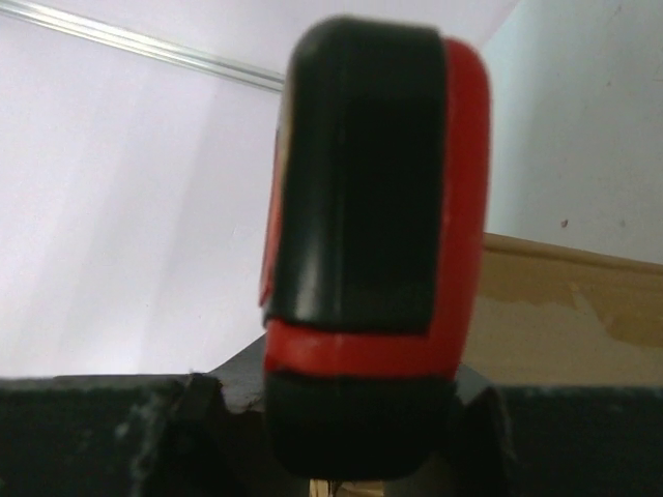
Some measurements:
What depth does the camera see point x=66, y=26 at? 87.1 centimeters
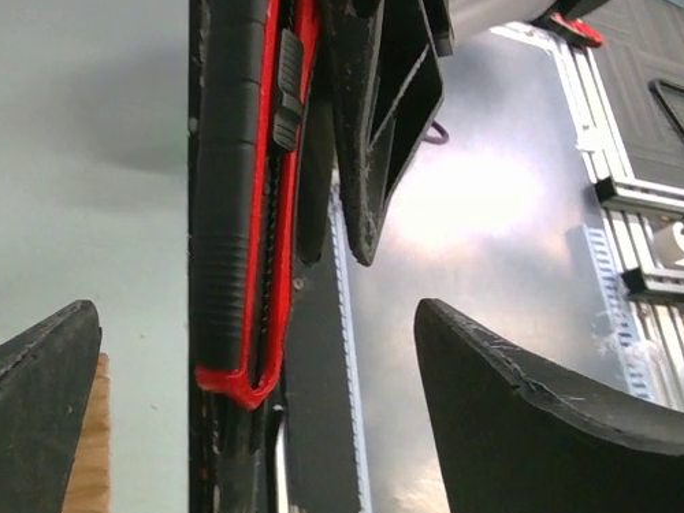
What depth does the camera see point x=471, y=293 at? 62.3 centimeters
